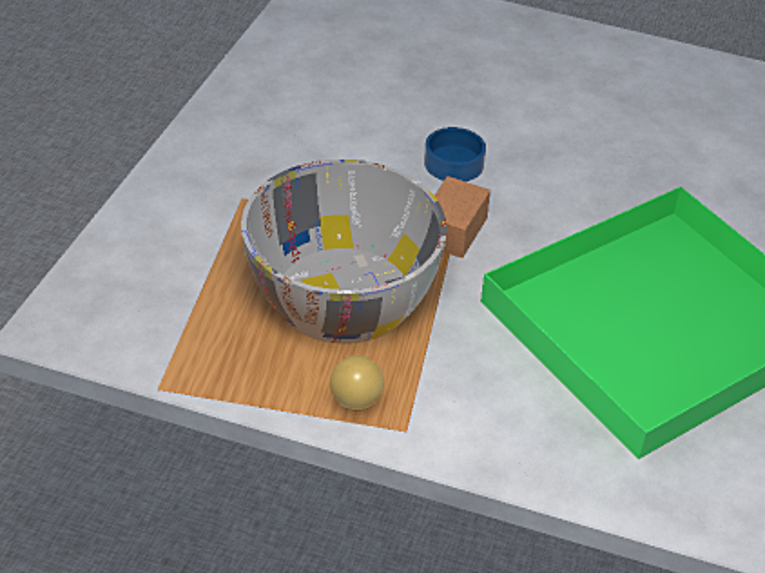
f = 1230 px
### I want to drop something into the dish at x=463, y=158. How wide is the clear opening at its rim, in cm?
5.7 cm

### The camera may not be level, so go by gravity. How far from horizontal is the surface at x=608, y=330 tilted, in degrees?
0°

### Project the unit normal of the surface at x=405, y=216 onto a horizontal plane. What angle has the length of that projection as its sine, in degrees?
75°

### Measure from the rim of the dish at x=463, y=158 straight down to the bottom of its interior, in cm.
2.1 cm

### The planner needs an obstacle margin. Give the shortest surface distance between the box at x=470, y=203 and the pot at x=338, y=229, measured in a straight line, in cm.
1.9 cm

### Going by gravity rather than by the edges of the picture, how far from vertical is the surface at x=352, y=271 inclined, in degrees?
90°

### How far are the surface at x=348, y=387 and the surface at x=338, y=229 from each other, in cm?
22.2 cm

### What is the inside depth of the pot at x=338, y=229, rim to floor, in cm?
8.6 cm

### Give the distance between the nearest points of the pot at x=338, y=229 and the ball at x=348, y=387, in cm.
3.0 cm

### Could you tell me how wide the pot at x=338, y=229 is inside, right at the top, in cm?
17.3 cm

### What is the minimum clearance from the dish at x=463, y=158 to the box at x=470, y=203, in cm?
3.9 cm

